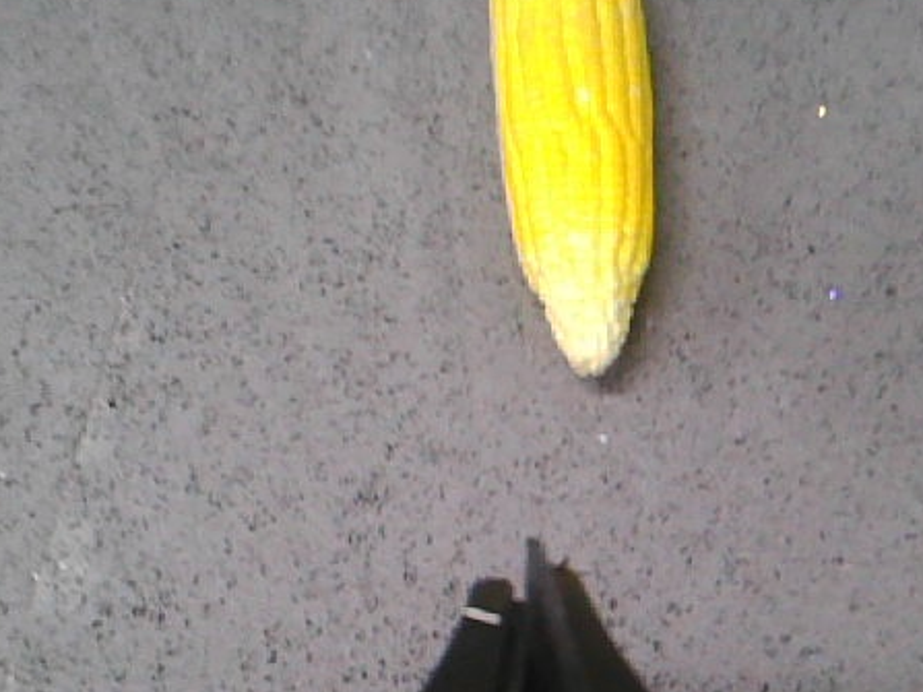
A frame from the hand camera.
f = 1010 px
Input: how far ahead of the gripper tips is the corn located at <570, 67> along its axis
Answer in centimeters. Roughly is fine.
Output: Looks like 22 centimeters.
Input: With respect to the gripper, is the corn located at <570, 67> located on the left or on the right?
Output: Right, that's it.
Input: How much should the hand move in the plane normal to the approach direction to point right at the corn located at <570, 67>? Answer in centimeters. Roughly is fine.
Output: You'd move 1 centimeter right and 5 centimeters up.
